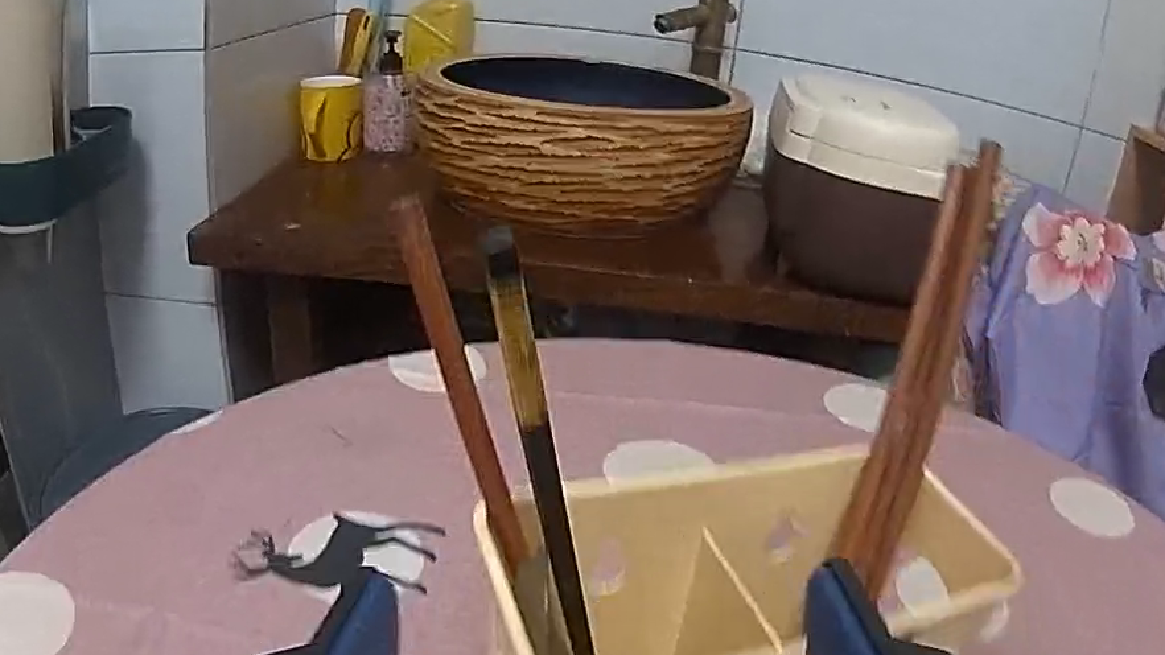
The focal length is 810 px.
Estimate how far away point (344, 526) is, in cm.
41.4
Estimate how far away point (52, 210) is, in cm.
60.7
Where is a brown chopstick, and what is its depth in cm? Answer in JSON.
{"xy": [412, 229], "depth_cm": 18.5}
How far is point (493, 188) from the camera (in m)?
0.80
